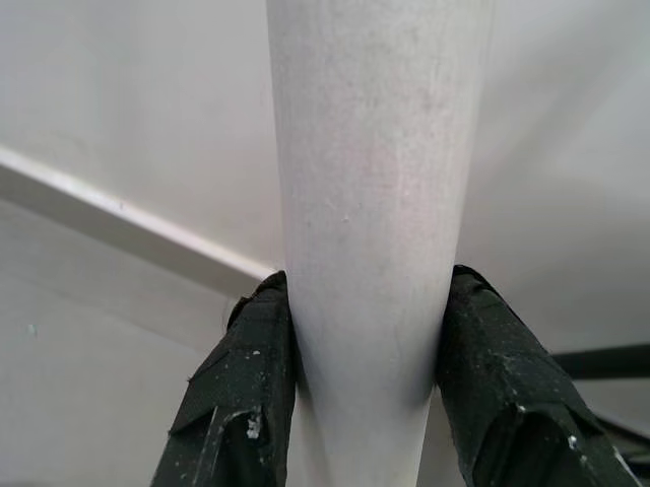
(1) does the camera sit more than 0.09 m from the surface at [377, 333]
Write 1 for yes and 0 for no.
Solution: 0
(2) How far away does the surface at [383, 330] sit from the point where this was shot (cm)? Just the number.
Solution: 7.1
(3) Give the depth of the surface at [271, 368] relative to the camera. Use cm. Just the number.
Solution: 6.5
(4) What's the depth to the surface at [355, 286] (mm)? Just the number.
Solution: 68
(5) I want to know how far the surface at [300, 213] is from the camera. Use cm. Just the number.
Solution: 6.8
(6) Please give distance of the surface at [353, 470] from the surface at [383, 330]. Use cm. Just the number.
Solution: 4.0
